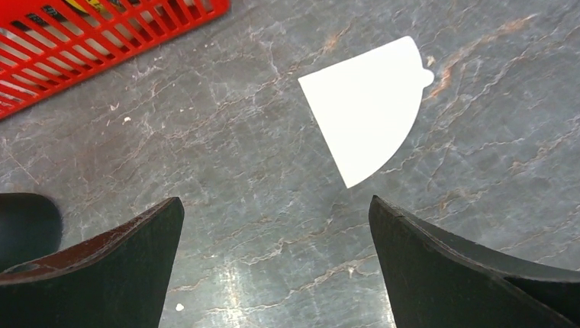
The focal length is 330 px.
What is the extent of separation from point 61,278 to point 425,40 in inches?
13.30

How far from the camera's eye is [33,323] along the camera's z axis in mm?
58

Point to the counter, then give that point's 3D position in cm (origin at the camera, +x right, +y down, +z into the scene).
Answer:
[248,174], at (-4.0, 1.0, 31.4)

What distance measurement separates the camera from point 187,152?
1.082 feet

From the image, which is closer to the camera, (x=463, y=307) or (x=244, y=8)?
(x=463, y=307)

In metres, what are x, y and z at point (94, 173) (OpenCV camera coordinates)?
(-0.209, 0.010, 0.342)

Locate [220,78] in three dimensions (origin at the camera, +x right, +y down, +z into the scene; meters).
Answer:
(-0.073, -0.090, 0.344)

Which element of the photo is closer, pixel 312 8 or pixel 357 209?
pixel 357 209

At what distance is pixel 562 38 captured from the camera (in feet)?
0.973

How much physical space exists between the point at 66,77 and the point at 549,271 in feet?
1.408

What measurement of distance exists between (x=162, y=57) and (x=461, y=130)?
315 mm

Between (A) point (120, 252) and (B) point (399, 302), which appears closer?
(A) point (120, 252)

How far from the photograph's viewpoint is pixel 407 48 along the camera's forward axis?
318mm

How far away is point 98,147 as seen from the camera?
0.349m

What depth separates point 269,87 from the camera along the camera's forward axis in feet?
1.091

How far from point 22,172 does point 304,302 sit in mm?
343

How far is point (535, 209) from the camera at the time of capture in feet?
0.876

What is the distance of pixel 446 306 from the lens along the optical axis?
8.3 centimetres
